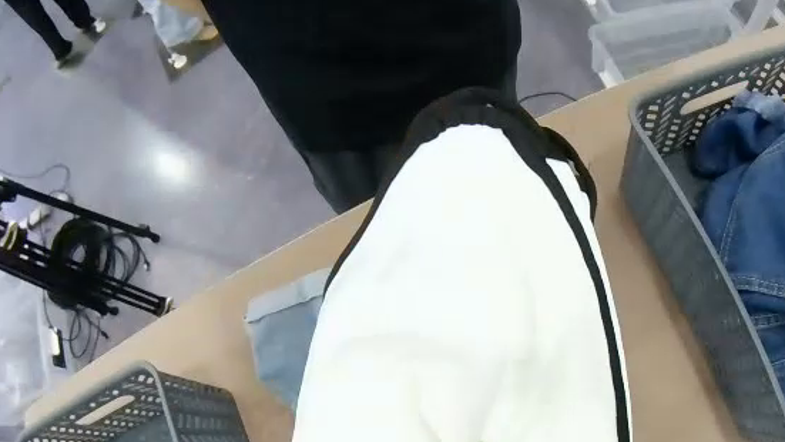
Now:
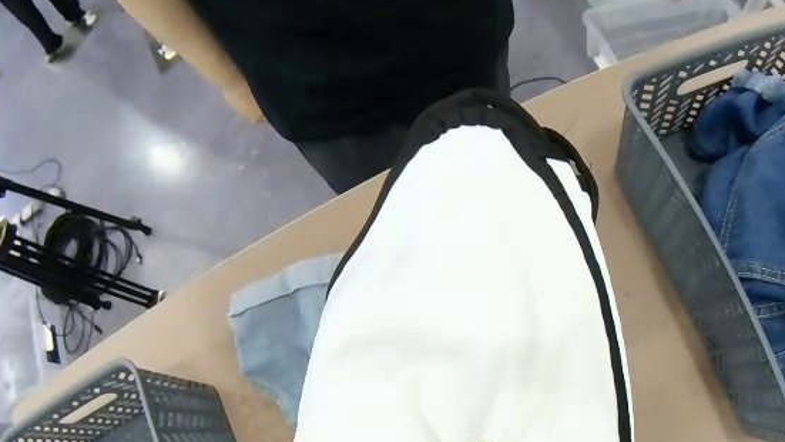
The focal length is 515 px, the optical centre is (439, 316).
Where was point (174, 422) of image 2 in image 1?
[192, 424]
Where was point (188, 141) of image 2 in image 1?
[197, 150]
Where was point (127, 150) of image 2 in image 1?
[134, 157]
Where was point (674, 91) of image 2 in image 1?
[678, 111]
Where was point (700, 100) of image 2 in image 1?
[702, 119]
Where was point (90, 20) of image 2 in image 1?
[100, 27]
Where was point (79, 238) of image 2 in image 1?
[86, 244]
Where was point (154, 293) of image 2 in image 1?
[162, 299]
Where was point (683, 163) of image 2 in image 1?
[685, 180]
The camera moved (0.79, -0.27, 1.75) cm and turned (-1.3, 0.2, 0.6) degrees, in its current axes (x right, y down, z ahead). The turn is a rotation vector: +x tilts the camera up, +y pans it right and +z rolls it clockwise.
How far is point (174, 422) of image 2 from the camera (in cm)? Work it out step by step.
In image 1: (192, 424)
Lens distortion: too large to triangulate
Depth by eye ≈ 36.7 cm
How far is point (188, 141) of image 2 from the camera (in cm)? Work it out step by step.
In image 1: (197, 150)
Lens distortion: too large to triangulate
Depth by eye ≈ 157.9 cm
